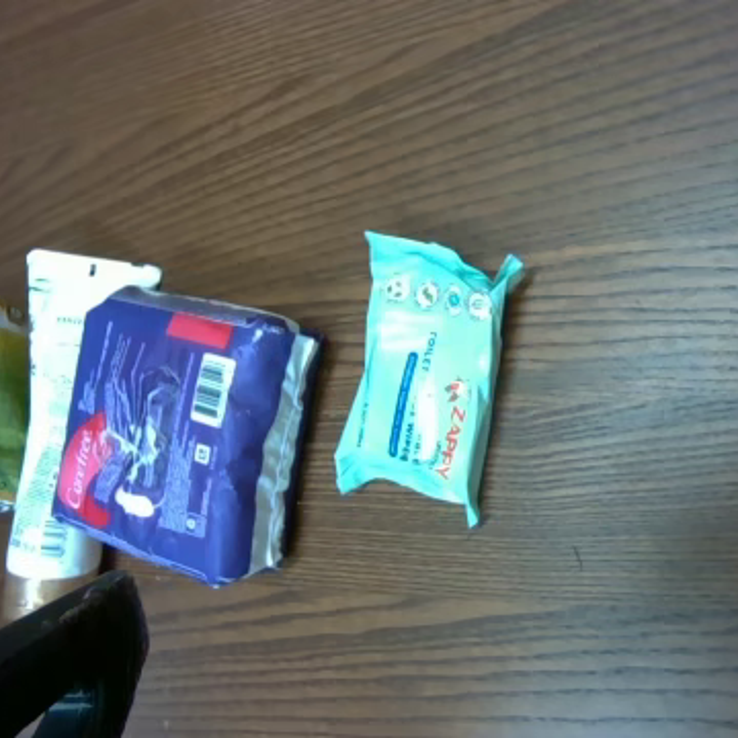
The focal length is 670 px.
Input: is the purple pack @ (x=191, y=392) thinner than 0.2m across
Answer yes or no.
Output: Yes
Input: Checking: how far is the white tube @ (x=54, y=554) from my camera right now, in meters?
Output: 0.370
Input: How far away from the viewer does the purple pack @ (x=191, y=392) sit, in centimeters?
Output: 31.6
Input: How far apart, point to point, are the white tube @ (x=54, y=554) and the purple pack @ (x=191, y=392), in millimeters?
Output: 146
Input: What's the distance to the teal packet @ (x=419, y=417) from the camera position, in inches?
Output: 12.0
